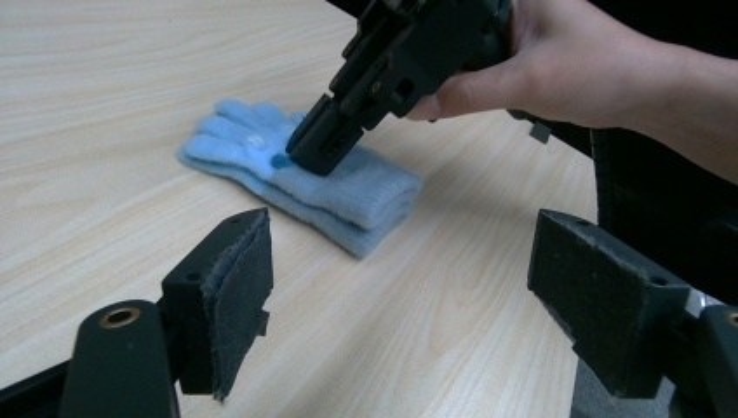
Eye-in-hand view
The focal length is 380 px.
**Question:** Who's farther from the camera here, the point at (x=295, y=61) or the point at (x=422, y=356)?
**Answer:** the point at (x=295, y=61)

**Question:** Who's farther from the camera here, the point at (x=677, y=84) or the point at (x=427, y=204)?
**Answer:** the point at (x=427, y=204)

**Question:** Who's farther from the camera here, the point at (x=143, y=30) or the point at (x=662, y=54)?
**Answer:** the point at (x=143, y=30)

**Question:** Camera distance of the point at (x=430, y=49)?
**Answer:** 16.0cm

